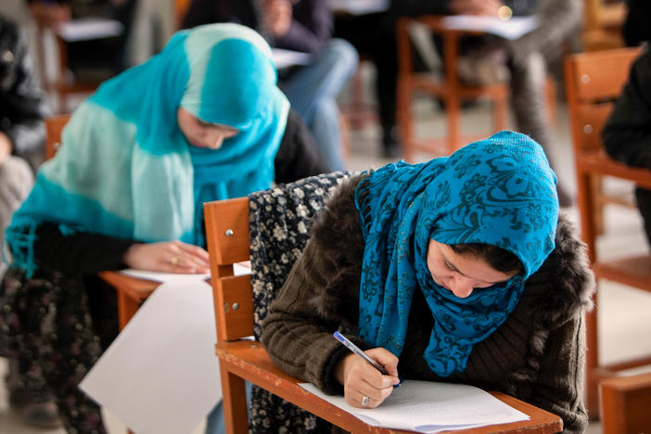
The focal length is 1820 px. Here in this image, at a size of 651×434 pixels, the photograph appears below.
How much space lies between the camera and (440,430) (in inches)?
87.7

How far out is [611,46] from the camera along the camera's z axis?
27.9 feet

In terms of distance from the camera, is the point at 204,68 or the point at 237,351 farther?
the point at 204,68

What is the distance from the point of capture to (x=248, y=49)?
3833 millimetres

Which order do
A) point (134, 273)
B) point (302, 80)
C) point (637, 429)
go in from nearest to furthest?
point (637, 429), point (134, 273), point (302, 80)

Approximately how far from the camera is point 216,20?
24.9 feet

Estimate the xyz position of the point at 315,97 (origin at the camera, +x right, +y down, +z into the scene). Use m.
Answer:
(-0.04, -0.51, 7.80)

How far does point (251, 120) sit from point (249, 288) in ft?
2.90

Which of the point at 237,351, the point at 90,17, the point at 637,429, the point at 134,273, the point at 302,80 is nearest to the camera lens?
the point at 637,429

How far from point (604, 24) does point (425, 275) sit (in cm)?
657

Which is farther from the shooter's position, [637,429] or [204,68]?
[204,68]

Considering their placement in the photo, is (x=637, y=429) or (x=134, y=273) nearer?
(x=637, y=429)

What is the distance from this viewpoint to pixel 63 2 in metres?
12.1

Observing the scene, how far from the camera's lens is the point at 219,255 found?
3009 mm

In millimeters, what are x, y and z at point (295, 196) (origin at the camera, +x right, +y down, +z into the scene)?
(-52, -36, 3129)

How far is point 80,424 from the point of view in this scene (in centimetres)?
398

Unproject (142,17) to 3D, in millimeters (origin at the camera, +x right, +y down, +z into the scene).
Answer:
(-1212, -1323, 12027)

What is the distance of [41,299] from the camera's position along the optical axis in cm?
393

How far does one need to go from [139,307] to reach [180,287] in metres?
0.23

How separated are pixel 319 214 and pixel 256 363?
249 millimetres

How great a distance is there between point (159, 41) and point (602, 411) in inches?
408

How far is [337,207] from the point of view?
2714 millimetres

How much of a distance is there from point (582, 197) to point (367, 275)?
2.44 meters
